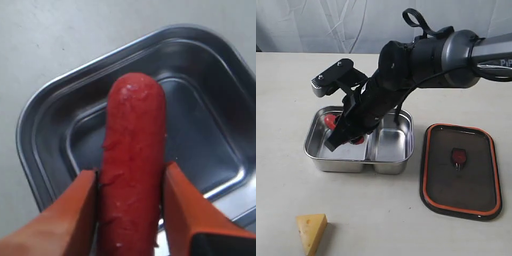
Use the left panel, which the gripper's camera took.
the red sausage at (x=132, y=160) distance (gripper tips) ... 1 in
